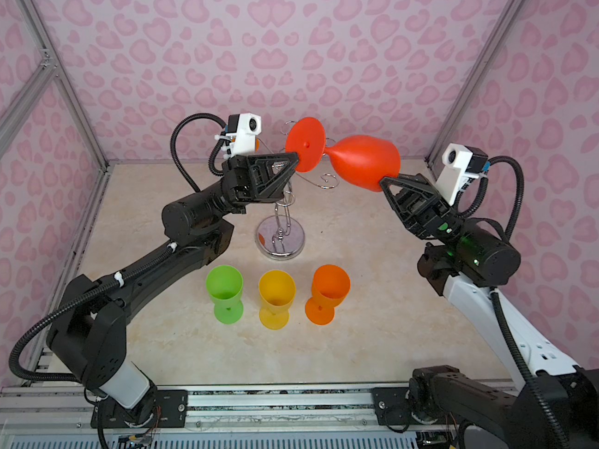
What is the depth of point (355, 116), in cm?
113.5
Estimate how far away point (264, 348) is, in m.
0.834
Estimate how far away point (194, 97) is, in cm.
107.3
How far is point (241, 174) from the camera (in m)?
0.507
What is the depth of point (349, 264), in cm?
97.4
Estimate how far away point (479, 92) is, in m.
1.015
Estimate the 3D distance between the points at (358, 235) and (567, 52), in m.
0.634
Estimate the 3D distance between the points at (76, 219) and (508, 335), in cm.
112.0
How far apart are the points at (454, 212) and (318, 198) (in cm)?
63.0
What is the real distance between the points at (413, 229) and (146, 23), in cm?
80.6
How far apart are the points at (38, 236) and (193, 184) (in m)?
0.557
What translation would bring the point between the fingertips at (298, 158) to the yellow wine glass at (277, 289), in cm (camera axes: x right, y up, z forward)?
-0.3, -27.9, 33.0
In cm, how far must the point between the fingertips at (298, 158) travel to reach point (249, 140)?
9.2
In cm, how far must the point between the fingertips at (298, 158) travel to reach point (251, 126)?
10.1
